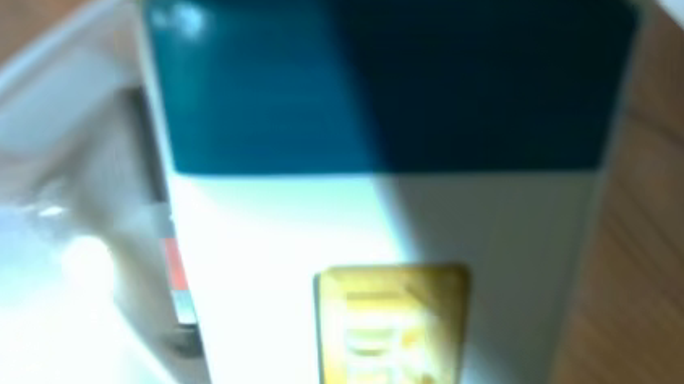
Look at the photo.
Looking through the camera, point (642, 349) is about 37.9 centimetres away.
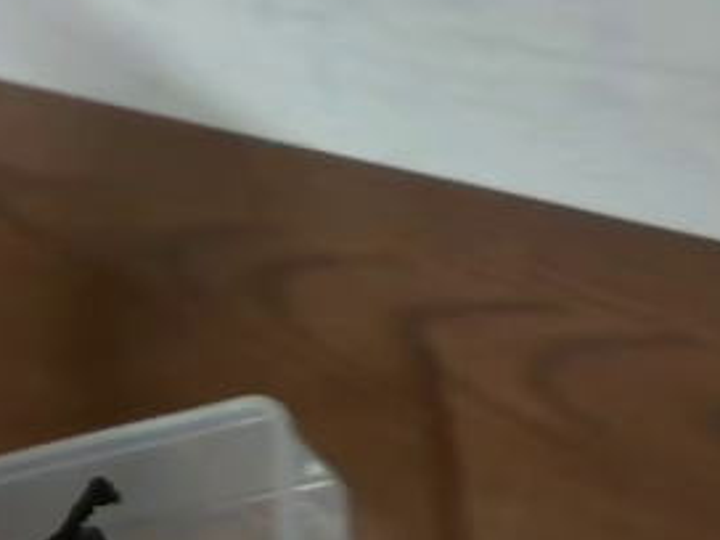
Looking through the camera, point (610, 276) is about 49.4 centimetres away.
